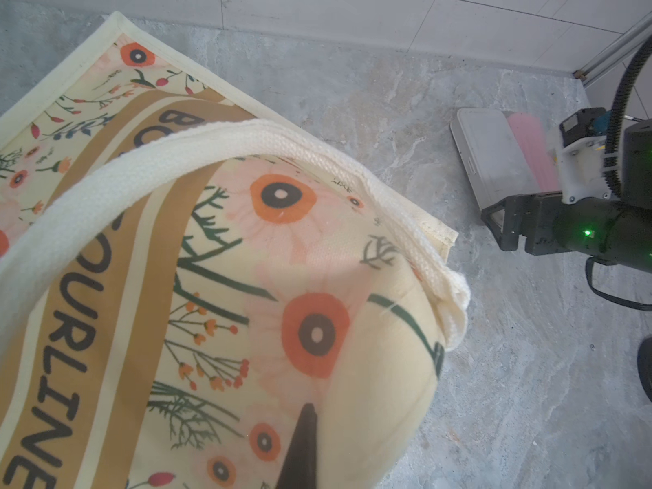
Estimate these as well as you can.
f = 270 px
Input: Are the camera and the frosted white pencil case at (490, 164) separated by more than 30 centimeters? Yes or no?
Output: Yes.
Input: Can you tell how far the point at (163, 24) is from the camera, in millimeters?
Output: 380 millimeters.
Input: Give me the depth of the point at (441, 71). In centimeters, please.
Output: 50.3 centimeters.
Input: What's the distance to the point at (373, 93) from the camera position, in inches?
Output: 17.6 inches.
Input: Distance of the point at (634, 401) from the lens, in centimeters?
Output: 43.3 centimeters.
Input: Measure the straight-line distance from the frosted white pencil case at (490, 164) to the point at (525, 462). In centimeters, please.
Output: 39.7 centimeters.
